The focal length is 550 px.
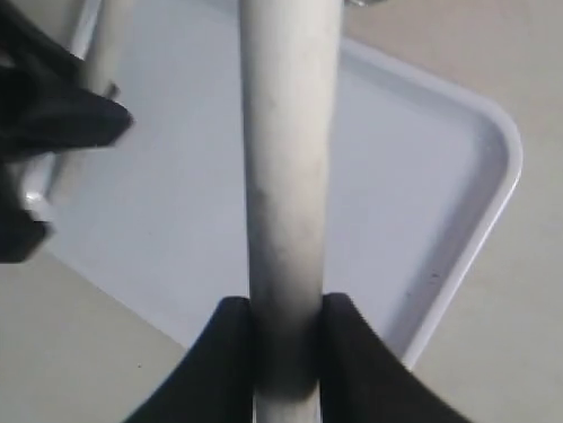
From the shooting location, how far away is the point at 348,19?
28.7cm

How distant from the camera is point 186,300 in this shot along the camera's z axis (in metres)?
0.335

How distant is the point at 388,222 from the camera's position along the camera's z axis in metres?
0.290

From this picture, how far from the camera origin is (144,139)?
1.093ft

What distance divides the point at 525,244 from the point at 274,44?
23.1 centimetres

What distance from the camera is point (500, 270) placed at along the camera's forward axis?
27.6cm

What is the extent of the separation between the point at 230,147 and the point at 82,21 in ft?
0.398

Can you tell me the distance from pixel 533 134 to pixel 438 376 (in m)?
0.129

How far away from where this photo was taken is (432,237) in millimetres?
283

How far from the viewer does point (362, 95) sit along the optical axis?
0.942 feet

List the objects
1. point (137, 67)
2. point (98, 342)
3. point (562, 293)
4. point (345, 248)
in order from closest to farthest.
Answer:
point (562, 293) → point (345, 248) → point (137, 67) → point (98, 342)

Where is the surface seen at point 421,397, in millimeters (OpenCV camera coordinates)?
(19, 26, 79)

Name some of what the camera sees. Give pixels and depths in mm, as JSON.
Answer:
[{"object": "tray", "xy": [447, 194], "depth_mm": 279}]

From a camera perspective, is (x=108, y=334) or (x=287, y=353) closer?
(x=287, y=353)

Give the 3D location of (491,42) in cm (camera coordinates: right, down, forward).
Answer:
(10.1, -8.2, 26.7)

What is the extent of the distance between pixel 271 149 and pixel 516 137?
0.209 meters

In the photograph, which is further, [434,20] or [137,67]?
[137,67]

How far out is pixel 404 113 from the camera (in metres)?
0.281
